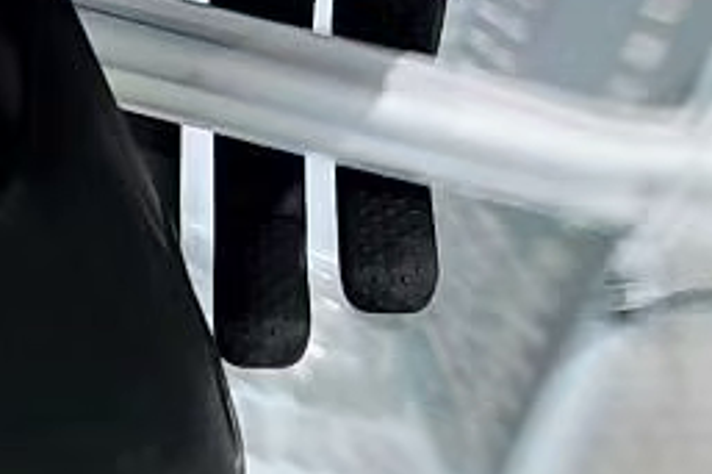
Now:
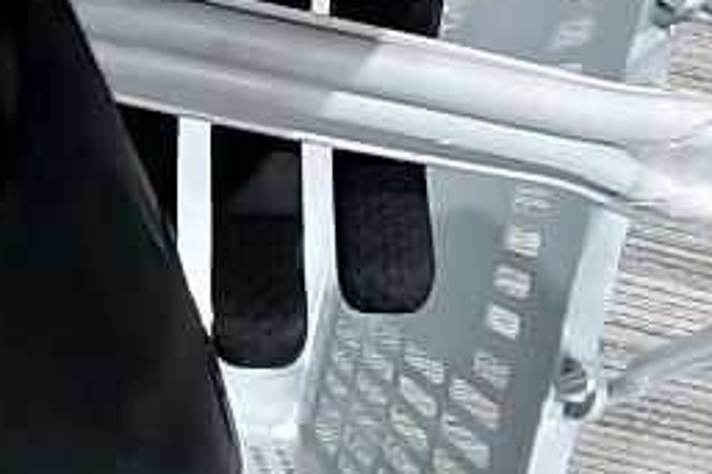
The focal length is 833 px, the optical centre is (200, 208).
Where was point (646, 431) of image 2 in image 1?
hidden
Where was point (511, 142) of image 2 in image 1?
moved
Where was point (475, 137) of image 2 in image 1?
moved
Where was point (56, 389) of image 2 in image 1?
on the gripper
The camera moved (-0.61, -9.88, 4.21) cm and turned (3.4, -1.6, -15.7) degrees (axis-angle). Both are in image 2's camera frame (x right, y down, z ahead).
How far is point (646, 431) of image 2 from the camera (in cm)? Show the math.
In image 1: hidden, so can't triangulate
Depth by eye ≈ 61.7 cm
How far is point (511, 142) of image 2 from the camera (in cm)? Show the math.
In image 1: it moved, so can't triangulate
Depth by eye ≈ 11.0 cm
